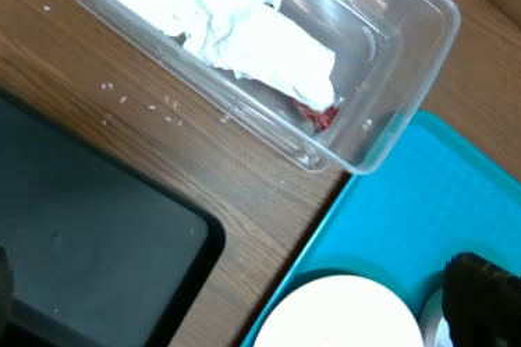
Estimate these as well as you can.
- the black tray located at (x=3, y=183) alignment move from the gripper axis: 21.0 cm to the left; 17.1 cm down
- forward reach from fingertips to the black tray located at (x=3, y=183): 27.2 cm
